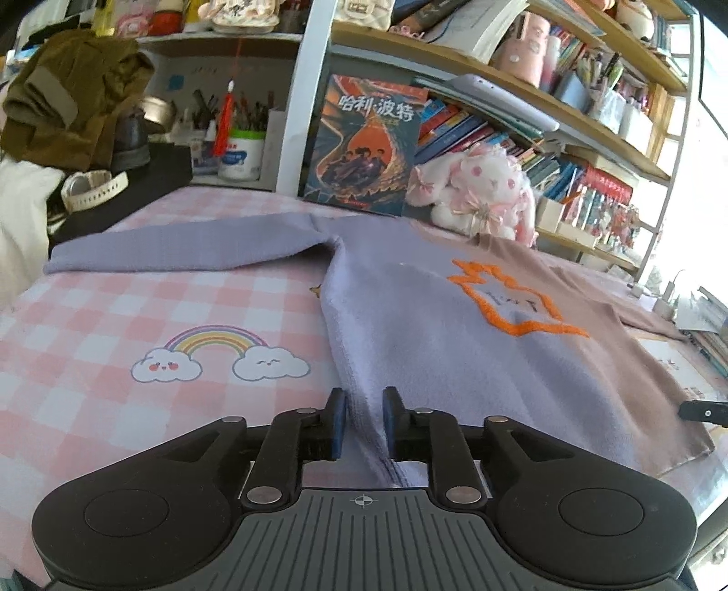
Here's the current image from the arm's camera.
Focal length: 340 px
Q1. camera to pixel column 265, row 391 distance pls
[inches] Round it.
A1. 7 inches.

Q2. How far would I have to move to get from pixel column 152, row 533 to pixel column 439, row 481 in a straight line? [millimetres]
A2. 57 millimetres.

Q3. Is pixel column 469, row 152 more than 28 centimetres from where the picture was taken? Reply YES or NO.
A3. YES.

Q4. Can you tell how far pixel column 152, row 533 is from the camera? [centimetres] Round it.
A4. 4 centimetres.

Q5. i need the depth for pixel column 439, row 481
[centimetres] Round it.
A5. 6 centimetres.

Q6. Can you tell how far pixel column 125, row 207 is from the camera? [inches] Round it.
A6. 13 inches.

